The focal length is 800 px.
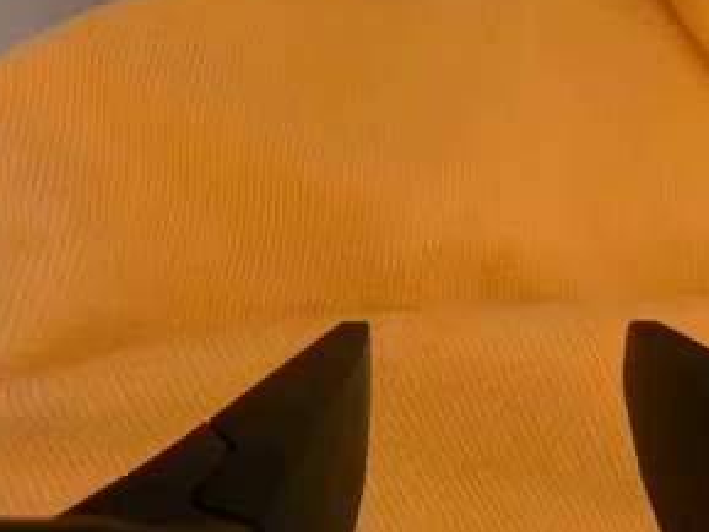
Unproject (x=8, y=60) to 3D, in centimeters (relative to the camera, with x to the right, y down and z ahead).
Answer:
(-8.5, -5.2, 20.4)

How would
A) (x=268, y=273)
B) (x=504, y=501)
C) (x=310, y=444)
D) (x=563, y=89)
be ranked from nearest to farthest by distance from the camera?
(x=310, y=444)
(x=504, y=501)
(x=268, y=273)
(x=563, y=89)

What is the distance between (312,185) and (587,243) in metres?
0.075

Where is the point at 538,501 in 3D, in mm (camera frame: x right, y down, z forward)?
(42, 53, 179)

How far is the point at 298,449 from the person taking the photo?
0.232ft

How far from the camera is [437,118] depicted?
216 mm

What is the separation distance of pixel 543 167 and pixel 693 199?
0.144 ft

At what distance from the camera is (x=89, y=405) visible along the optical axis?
0.173 meters

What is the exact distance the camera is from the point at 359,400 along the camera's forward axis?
93mm

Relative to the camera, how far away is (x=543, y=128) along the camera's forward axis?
8.63 inches

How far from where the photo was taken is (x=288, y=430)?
7.5cm

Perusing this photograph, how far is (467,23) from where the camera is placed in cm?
22.8

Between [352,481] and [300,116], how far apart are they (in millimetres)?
135

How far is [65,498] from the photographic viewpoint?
0.169 meters

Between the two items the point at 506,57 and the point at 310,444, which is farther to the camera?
the point at 506,57

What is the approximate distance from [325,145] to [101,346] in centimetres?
7.3

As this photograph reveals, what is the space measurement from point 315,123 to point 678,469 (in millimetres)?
145

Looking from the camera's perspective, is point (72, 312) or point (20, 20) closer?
point (72, 312)

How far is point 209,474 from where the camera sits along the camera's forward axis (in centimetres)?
6.7

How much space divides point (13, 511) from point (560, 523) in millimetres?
114

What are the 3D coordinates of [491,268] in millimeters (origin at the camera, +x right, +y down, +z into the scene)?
(36, 1, 205)

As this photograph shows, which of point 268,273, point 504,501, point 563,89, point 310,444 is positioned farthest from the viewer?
point 563,89
